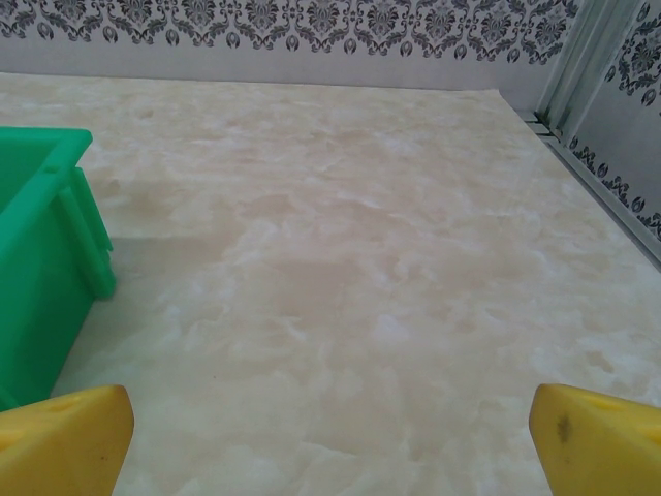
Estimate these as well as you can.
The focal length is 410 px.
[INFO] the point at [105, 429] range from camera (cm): 8.3
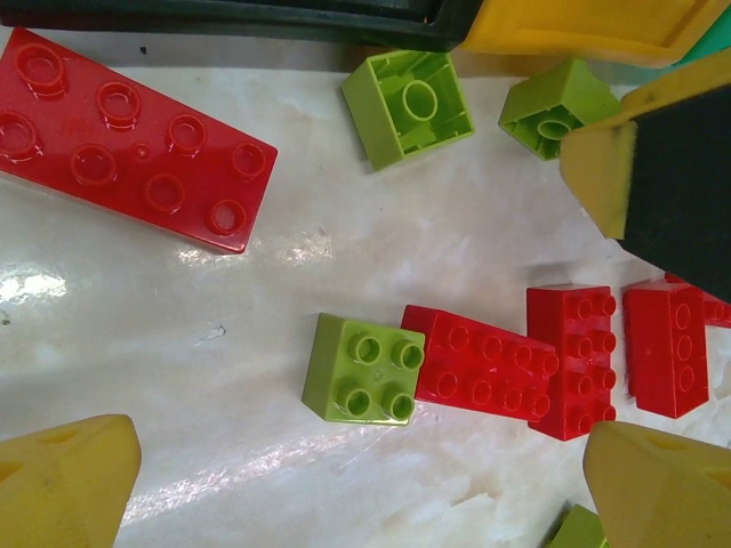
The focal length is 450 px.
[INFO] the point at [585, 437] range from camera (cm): 22.1
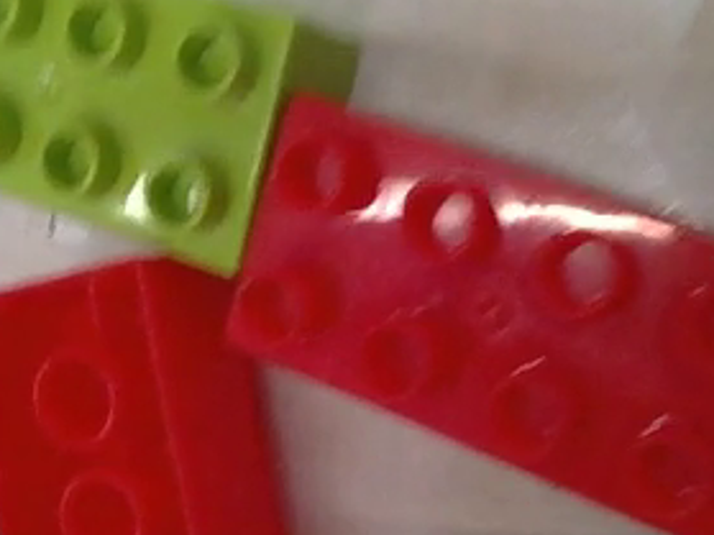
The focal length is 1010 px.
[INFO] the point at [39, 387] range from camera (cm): 13.2
